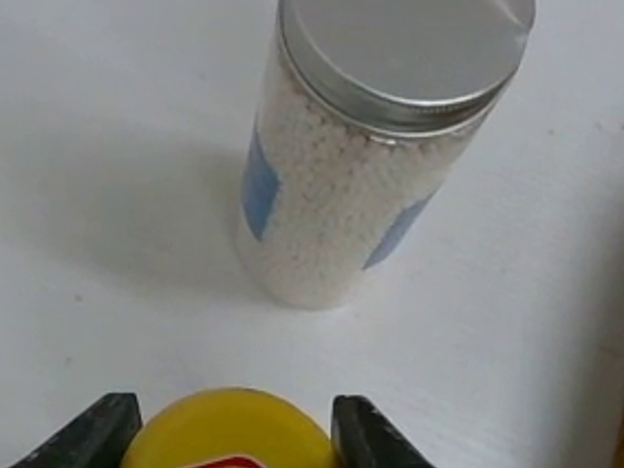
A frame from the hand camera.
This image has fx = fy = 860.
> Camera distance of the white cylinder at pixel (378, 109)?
~196 millimetres
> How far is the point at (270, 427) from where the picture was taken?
~117 millimetres
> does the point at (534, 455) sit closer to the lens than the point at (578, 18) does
Yes
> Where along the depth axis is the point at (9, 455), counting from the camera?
~288 millimetres
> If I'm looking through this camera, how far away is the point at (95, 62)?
~351 millimetres
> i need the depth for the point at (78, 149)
~335 millimetres
